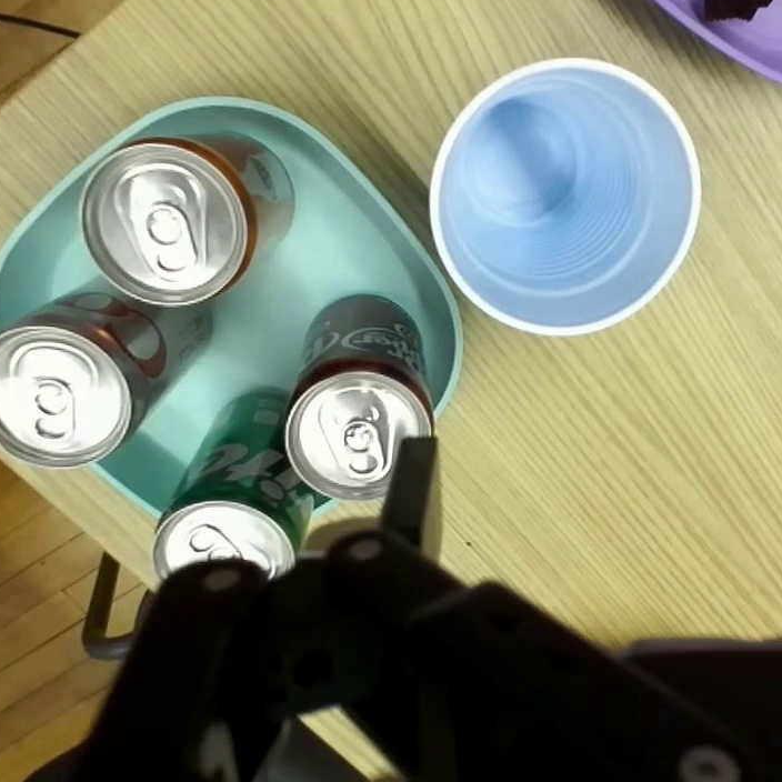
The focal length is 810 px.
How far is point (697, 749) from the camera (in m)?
0.073
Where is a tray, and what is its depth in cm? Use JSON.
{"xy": [348, 252], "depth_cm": 38.8}
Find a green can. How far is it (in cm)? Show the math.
Location: (244, 502)
Edge pixels: (190, 465), (306, 529)
Size in pixels = √((306 - 190)² + (529 - 465)²) = 132 px
Actual size ≈ 5.5 cm
Depth = focal length × actual size / size in pixels = 810 × 5.5 / 132 = 33.8 cm
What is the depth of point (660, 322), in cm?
41.7
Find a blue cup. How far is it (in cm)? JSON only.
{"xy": [565, 186], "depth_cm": 37.3}
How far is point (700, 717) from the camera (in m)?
0.077
